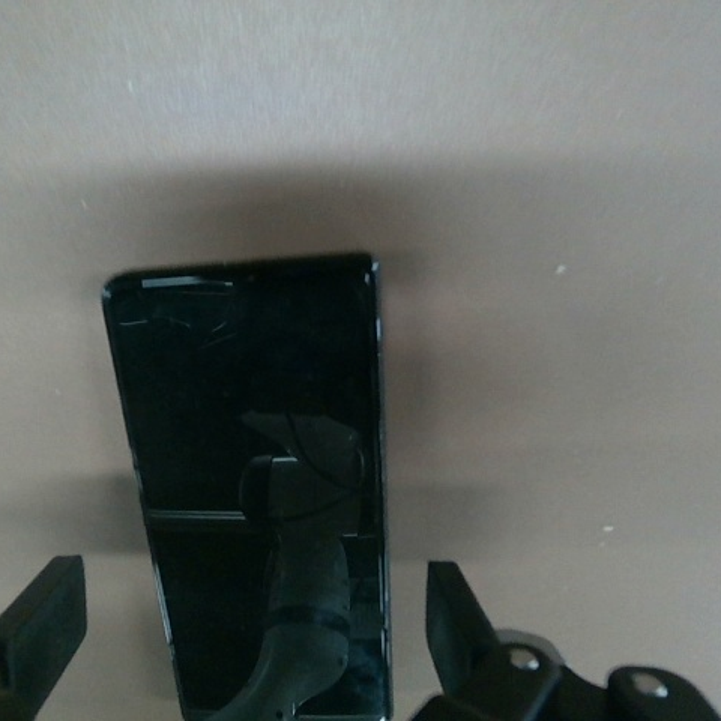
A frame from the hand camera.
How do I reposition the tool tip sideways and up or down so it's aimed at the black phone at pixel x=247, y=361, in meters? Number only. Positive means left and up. (+0.003, +0.061)
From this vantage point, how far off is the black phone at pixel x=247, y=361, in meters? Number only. 0.149
